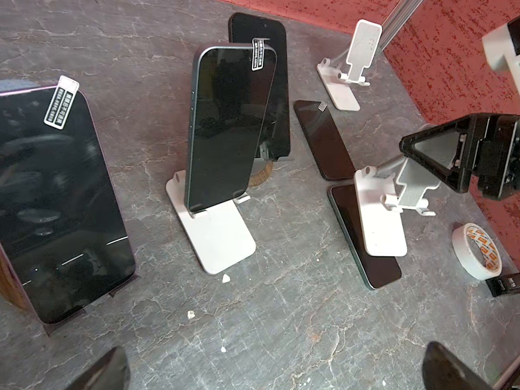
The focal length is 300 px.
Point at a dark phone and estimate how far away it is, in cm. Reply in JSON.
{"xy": [31, 168], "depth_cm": 18.1}
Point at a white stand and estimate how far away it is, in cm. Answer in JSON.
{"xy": [216, 229], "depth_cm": 33.0}
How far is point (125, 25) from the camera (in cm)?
42.1
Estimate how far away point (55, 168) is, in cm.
19.0
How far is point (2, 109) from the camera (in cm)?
16.5
